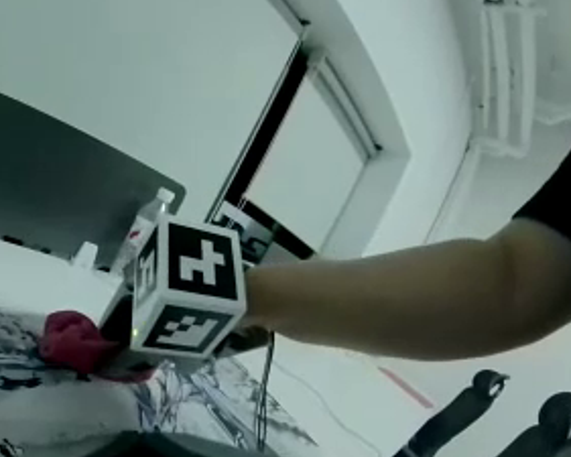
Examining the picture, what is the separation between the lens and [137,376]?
0.911 feet

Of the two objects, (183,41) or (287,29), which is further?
(287,29)

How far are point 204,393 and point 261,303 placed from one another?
214 millimetres

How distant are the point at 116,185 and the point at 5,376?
1.464ft

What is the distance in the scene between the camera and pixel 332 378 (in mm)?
905

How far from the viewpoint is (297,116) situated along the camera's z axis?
1281 mm

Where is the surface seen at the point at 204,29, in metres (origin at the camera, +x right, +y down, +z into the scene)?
(-0.176, -0.562, 0.802)

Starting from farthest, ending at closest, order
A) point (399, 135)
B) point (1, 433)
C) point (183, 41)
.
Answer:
1. point (399, 135)
2. point (183, 41)
3. point (1, 433)

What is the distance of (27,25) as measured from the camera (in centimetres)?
45.9

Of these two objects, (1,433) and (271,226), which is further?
(271,226)

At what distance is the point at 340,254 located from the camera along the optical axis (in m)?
1.71

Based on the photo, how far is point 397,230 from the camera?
76.86 inches

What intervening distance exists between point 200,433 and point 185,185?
0.76m

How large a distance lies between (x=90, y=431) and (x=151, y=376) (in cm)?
12.7

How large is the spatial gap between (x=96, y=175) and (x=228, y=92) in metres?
0.56

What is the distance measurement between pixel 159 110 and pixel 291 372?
29.52 inches

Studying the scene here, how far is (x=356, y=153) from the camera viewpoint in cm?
170.2

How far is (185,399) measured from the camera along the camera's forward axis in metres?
0.34

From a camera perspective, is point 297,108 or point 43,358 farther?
point 297,108

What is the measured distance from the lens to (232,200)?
1.19m

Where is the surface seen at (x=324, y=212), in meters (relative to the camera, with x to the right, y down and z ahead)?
(0.192, -0.081, 1.651)

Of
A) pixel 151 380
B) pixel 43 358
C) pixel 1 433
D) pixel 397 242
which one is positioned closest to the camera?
pixel 1 433

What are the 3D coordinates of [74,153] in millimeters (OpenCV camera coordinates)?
(-357, -153, 460)
